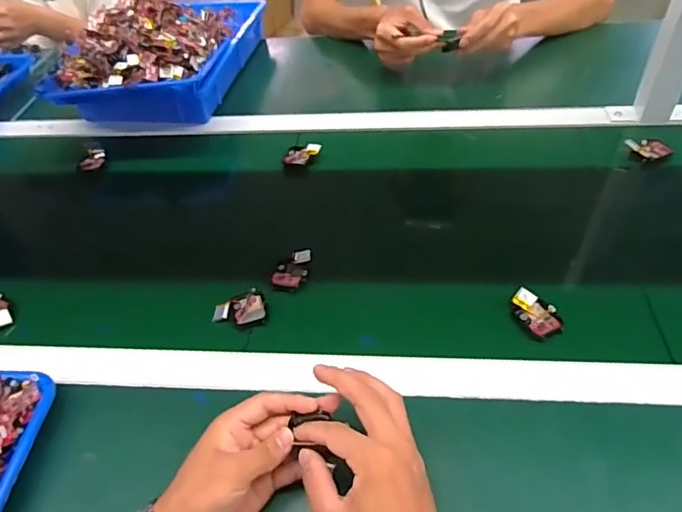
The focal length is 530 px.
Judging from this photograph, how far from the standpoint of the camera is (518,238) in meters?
1.107

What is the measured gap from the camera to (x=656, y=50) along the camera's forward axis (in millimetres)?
681

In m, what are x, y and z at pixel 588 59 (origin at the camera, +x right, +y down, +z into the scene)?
(0.403, -0.320, 0.856)

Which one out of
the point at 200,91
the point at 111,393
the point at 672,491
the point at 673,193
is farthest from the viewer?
the point at 673,193

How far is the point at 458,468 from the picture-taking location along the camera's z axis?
0.440m

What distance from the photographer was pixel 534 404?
18.32 inches

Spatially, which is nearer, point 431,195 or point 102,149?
point 102,149

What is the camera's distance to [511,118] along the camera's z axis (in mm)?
796

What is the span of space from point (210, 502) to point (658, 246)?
38.14 inches

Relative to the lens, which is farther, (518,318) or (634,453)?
(518,318)

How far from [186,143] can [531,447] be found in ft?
2.076

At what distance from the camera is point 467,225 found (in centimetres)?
111.8

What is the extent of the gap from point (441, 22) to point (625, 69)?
1.222 feet

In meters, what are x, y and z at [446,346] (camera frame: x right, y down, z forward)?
(0.107, 0.092, 0.533)

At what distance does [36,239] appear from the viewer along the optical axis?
200.6cm

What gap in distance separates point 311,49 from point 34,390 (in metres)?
0.722

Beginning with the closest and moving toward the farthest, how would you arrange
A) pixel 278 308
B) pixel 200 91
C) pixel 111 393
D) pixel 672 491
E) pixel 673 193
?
pixel 672 491 < pixel 111 393 < pixel 278 308 < pixel 200 91 < pixel 673 193

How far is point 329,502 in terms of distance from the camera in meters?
0.352

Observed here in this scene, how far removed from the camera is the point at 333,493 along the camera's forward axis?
356 millimetres

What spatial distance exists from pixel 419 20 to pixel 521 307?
20.21 inches

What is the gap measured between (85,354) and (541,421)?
44.1cm

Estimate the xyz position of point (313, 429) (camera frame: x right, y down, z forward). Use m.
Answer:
(-0.020, 0.128, 0.389)
